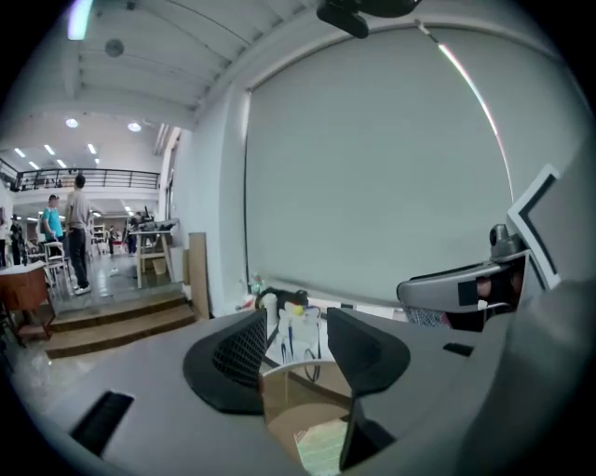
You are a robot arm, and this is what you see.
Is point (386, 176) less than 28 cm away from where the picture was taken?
No.
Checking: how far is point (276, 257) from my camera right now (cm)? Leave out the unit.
100.7
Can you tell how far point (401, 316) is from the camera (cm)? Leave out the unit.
50.5
